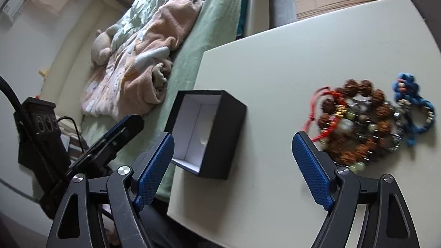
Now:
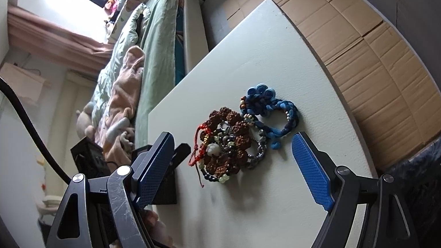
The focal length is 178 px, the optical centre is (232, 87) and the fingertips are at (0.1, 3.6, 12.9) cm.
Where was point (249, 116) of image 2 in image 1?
[407, 102]
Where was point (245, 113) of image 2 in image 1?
[401, 98]
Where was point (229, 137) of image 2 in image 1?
[367, 118]
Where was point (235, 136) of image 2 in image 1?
[378, 119]
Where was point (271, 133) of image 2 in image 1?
[413, 127]
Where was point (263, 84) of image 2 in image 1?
[412, 75]
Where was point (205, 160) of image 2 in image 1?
[330, 137]
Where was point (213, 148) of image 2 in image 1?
[349, 126]
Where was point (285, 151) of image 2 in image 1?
[414, 150]
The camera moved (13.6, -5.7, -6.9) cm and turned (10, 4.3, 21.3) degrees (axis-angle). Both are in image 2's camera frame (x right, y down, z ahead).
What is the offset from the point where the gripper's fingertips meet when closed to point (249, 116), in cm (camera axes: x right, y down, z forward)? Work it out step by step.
Same point in image 1: (407, 102)
Lens distortion: too large to triangulate
Depth by eye ≈ 18.7 cm
Right of the camera = (x - centre x) · depth / focal length = (249 - 232) · 18.7 / 178 = 1.8 cm
Down from the camera = (y - centre y) · depth / focal length = (116 - 87) · 18.7 / 178 = 3.0 cm
From the fingertips = (right, down, depth) - fingertips = (1.8, 3.0, 18.7) - (0.1, 3.6, 12.9) = (1.7, -0.6, 5.8) cm
If I closed now, would that point be between the fingertips? no
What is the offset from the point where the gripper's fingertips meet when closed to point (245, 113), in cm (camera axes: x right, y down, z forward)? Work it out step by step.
Same point in image 1: (401, 98)
Lens distortion: too large to triangulate
Depth by eye ≈ 19.5 cm
Right of the camera = (x - centre x) · depth / focal length = (245 - 232) · 19.5 / 178 = 1.4 cm
Down from the camera = (y - centre y) · depth / focal length = (113 - 87) · 19.5 / 178 = 2.8 cm
From the fingertips = (right, down, depth) - fingertips = (1.4, 2.8, 19.5) - (0.1, 3.6, 12.9) = (1.3, -0.8, 6.6) cm
If I closed now, would that point be between the fingertips? no
